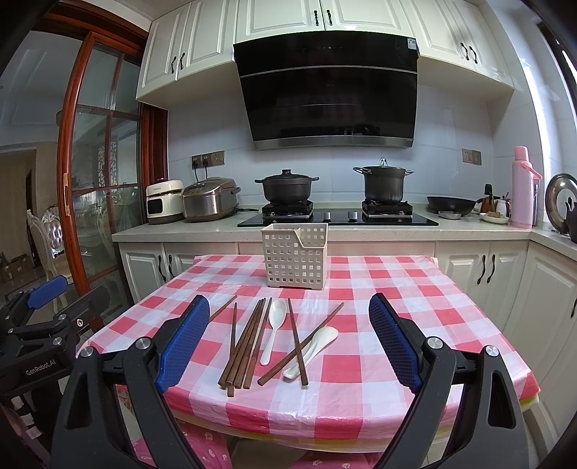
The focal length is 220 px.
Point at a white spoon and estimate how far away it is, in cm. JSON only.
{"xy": [325, 334], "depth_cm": 34.3}
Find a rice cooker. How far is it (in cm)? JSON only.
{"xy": [163, 196], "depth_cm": 108.0}
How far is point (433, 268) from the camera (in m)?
0.575
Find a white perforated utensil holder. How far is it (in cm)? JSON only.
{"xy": [295, 248], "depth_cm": 51.0}
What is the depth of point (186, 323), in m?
0.087
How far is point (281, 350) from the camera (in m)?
0.326
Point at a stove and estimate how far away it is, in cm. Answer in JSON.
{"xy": [399, 214], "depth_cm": 89.5}
